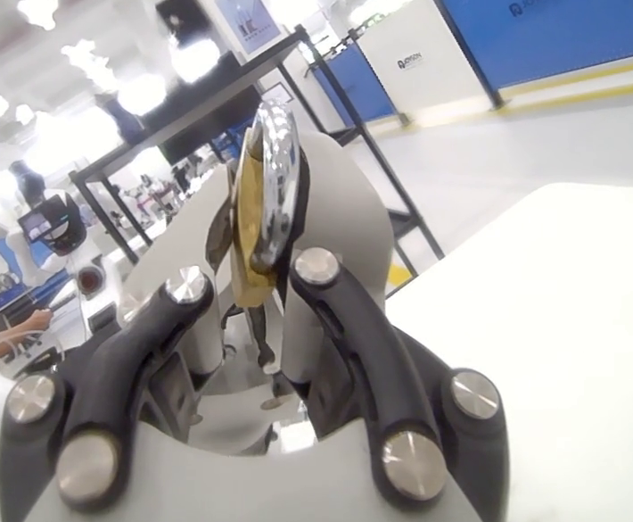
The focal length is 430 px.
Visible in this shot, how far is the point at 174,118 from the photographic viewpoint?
1.220 metres

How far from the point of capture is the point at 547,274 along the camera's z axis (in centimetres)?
51.8

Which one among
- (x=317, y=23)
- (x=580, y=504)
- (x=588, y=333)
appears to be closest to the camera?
(x=580, y=504)

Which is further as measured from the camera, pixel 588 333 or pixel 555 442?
pixel 588 333

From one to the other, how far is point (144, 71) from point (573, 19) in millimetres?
5045

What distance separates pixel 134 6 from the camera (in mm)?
4853

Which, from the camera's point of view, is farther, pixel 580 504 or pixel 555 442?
pixel 555 442

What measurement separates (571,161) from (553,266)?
184.9 cm

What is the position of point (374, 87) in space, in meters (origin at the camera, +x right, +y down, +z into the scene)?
(0.667, -1.936, 4.652)

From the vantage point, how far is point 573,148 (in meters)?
2.140

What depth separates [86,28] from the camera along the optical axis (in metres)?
4.983

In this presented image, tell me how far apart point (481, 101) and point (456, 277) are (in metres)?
3.332

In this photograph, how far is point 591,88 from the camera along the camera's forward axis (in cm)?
248.2

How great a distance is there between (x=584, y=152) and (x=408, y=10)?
2.085m

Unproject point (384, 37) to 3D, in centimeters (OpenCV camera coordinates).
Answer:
(68.0, -213.6, 388.0)

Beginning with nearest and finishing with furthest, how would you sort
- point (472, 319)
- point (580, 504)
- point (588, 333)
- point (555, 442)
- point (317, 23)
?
1. point (580, 504)
2. point (555, 442)
3. point (588, 333)
4. point (472, 319)
5. point (317, 23)

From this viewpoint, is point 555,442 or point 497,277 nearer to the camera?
point 555,442

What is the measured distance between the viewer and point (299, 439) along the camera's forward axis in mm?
532

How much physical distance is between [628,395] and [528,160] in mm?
2275

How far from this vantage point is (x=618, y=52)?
7.516 feet

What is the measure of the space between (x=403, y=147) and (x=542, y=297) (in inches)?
149.96

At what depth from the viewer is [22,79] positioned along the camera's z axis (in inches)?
200.43

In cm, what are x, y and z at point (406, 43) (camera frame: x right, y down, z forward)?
(83.6, -196.2, 369.3)
